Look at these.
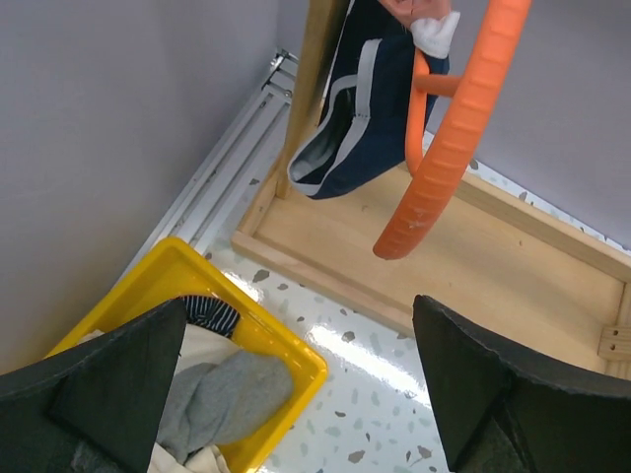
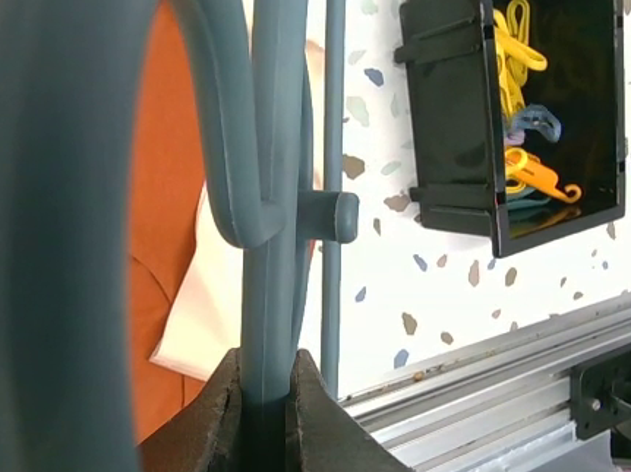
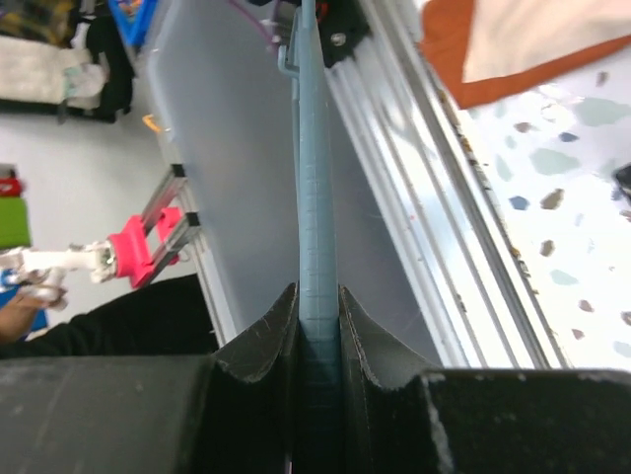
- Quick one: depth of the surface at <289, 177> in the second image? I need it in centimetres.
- about 10.8 centimeters
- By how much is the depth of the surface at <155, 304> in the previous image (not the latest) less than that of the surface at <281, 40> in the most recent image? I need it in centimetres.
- 19.8 centimeters
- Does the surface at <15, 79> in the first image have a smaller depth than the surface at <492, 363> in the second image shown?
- yes
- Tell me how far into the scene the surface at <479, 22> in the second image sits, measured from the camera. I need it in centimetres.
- about 30.3 centimeters
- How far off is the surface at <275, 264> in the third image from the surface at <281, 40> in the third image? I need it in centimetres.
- about 31.1 centimeters
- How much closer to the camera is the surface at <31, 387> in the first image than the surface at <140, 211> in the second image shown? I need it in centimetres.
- 22.6 centimeters
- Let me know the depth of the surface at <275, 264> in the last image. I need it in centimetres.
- about 59.4 centimeters
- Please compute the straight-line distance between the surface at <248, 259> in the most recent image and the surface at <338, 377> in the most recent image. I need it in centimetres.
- about 56.4 centimeters
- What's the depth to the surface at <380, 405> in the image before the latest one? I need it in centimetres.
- about 39.5 centimeters
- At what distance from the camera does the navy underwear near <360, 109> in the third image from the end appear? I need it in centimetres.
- about 21.5 centimeters
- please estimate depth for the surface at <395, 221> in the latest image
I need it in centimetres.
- about 41.5 centimeters
